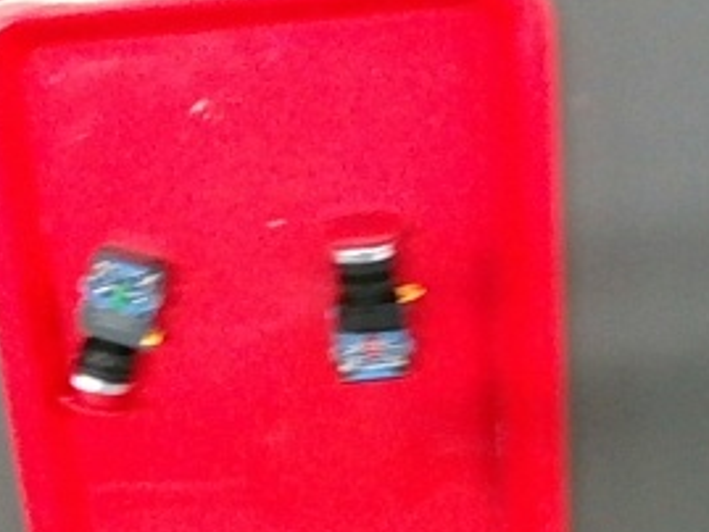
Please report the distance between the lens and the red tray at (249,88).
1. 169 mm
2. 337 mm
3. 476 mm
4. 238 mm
3.
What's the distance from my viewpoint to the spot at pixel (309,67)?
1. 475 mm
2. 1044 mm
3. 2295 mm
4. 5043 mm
1.
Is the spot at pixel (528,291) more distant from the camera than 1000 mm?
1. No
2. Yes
1.
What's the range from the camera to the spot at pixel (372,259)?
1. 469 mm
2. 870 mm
1.
